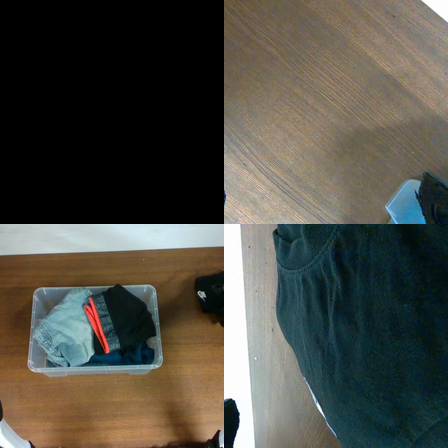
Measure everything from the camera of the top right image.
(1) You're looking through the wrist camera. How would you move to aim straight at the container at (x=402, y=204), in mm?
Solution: 132 right / 212 down
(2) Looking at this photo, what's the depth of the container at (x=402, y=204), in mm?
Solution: 334
